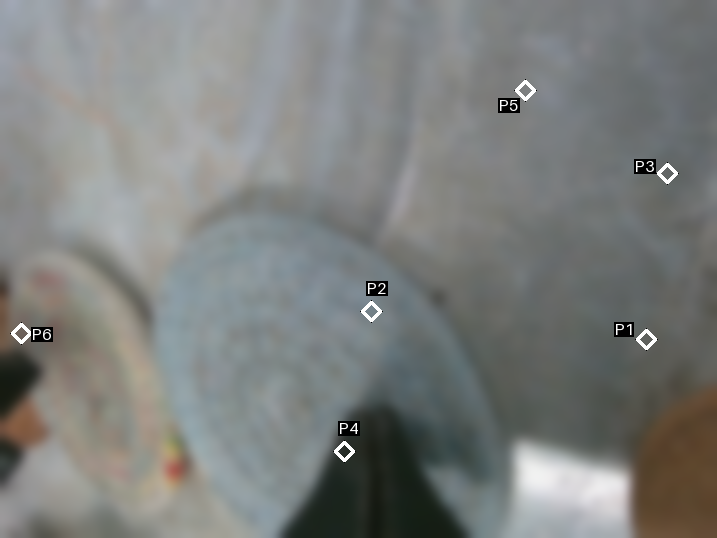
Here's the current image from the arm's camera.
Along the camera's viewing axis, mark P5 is 2.7in out.
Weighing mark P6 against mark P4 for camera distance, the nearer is mark P4.
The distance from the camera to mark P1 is 2.7in.
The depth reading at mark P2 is 3.5in.
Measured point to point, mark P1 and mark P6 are 8.7in apart.
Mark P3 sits 2.4in from the camera.
